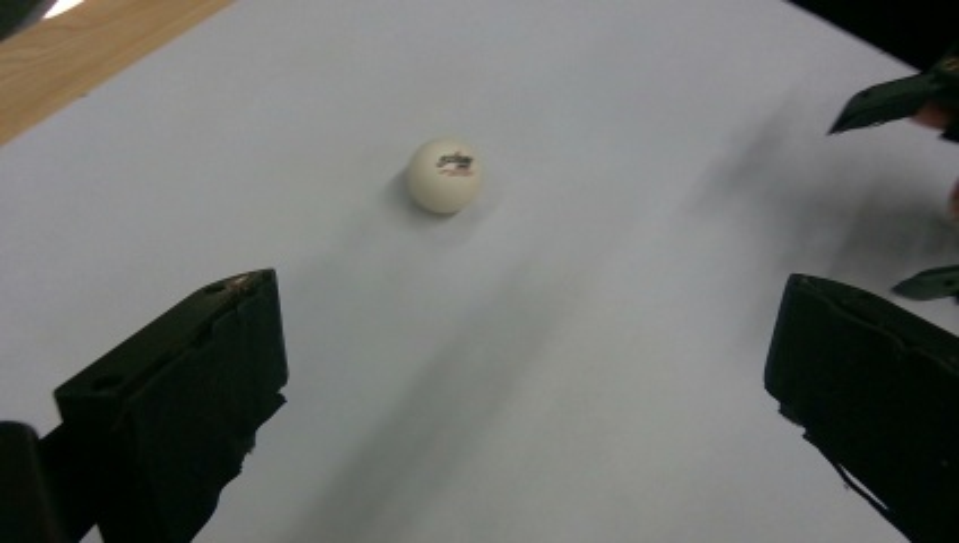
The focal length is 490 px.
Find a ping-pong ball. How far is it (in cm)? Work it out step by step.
Location: (444, 173)
Edge pixels: (411, 159), (476, 191)
Span in pixels = √((476 − 411)² + (191 − 159)²) = 72 px
Real span ≈ 3.7 cm
Depth = focal length × real span ÷ span in pixels = 490 × 3.7 ÷ 72 = 25.2 cm
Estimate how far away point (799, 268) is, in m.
0.292
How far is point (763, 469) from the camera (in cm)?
24.3
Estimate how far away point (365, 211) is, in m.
0.276
